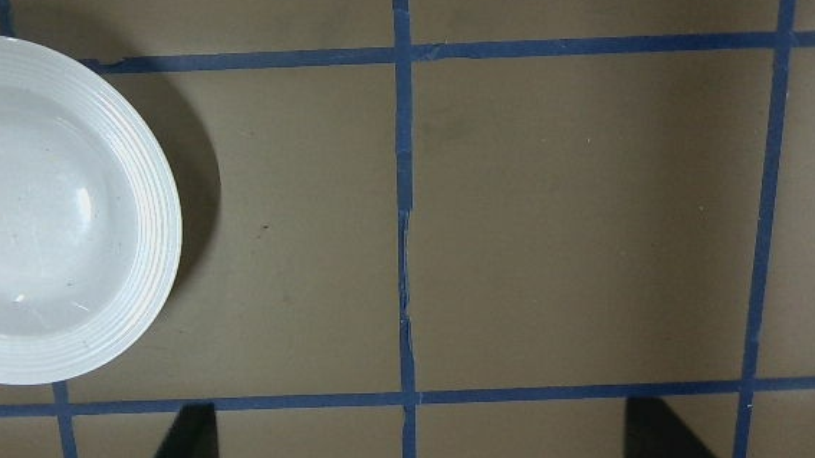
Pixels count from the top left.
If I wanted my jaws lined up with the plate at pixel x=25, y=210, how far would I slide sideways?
About 9.3 inches to the left, I think.
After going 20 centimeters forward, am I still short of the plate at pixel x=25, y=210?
Yes
